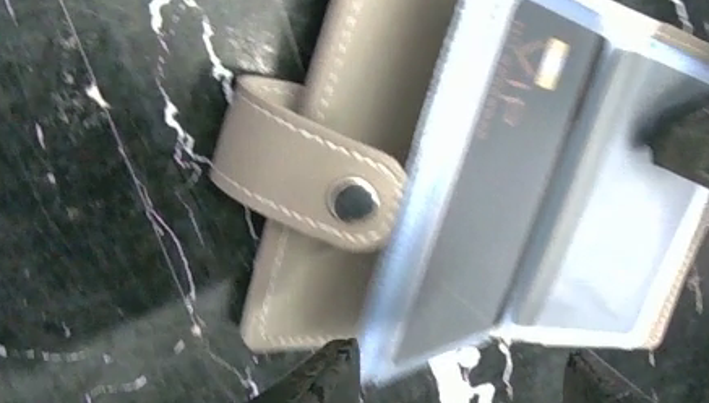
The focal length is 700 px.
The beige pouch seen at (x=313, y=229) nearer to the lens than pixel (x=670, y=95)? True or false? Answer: true
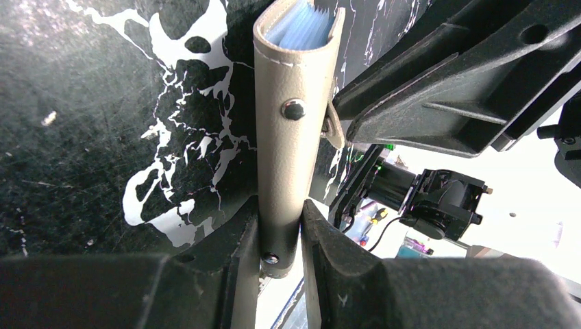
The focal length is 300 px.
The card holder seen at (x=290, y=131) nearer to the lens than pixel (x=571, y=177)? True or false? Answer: true
